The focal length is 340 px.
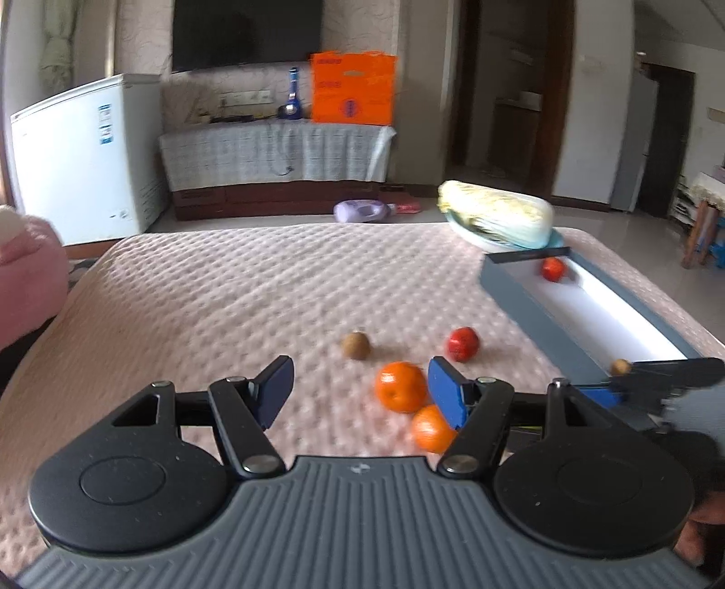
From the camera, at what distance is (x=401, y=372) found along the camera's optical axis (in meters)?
0.24

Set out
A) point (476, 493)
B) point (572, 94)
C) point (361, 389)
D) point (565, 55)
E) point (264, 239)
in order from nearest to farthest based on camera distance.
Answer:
point (476, 493) < point (361, 389) < point (264, 239) < point (565, 55) < point (572, 94)

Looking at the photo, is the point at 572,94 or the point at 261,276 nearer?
the point at 261,276

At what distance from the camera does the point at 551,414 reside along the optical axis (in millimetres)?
72

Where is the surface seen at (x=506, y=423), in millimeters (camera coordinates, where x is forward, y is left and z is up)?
(77, -38, -36)

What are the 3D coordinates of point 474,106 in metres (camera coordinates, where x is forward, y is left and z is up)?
(3.058, -1.189, 1.858)

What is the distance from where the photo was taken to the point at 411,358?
30.2 centimetres

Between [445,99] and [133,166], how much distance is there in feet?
6.22

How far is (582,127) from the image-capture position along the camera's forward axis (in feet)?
6.95

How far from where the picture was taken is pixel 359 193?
1.80m

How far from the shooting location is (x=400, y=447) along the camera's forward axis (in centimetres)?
22.3

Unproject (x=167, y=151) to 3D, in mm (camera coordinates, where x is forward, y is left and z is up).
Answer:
(1487, 1032, 705)

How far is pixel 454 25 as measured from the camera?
5.383 feet

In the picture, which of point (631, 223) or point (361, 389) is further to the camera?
point (631, 223)

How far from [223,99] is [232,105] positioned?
8.0 cm

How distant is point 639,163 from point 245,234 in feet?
12.07

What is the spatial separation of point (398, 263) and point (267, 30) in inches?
74.45

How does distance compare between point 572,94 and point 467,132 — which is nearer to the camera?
point 572,94

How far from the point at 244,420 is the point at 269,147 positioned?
1.73m

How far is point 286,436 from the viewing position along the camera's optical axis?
0.22m

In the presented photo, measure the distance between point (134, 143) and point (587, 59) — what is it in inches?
124.96

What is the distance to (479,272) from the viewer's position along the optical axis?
446mm

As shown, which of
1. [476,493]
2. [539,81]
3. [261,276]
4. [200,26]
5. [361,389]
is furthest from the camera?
[539,81]
